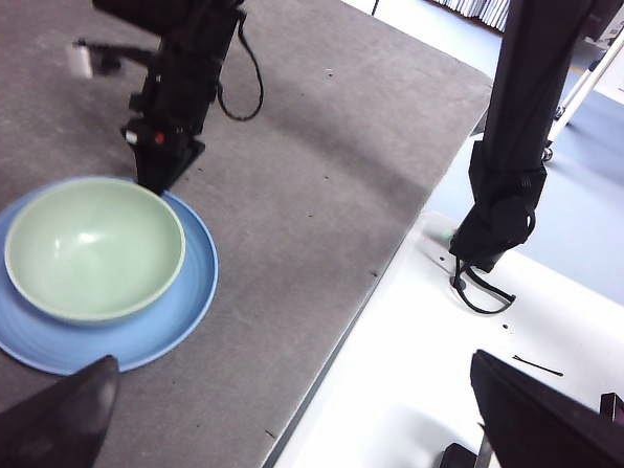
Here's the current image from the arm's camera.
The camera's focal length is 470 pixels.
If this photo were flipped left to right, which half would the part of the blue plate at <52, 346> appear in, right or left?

Right.

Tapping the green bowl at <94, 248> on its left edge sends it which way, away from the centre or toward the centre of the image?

Toward the centre.

